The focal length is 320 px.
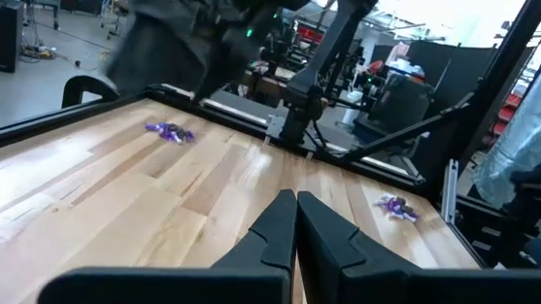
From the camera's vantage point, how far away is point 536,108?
241.2cm

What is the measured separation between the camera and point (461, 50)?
367.1cm

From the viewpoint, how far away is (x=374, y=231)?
523mm

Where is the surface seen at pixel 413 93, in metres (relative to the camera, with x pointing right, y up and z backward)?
(1.454, 0.593, -3.189)

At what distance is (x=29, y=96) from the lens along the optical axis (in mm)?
2552

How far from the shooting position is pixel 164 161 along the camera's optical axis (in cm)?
50.5

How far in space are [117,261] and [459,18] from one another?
5384 mm

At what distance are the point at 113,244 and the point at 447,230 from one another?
0.60 m

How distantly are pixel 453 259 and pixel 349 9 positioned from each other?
0.54m

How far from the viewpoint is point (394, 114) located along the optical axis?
3.18 m

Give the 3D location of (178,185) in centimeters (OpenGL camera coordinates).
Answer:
(-13.3, -4.8, -45.4)

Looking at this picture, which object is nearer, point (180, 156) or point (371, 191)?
point (180, 156)

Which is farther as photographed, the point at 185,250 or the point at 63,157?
the point at 63,157

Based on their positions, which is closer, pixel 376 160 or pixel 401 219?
pixel 401 219

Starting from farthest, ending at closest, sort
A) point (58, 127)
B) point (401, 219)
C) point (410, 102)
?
point (410, 102) > point (401, 219) > point (58, 127)

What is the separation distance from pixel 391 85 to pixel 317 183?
9.929ft

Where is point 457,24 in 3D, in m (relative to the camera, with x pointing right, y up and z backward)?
(2.669, 1.810, -4.433)

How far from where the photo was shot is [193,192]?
449mm

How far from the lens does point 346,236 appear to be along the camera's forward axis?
0.231ft

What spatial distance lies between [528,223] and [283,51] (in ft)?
4.66

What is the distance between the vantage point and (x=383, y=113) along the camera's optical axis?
10.607 ft

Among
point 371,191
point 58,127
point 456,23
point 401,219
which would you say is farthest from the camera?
point 456,23

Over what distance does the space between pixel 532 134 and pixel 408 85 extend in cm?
118.6
